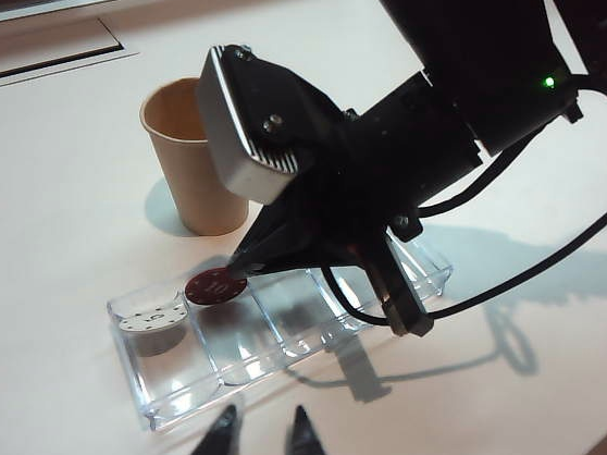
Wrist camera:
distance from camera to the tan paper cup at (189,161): 30.3 cm
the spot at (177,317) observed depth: 29.4 cm
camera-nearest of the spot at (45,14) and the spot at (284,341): The spot at (284,341)
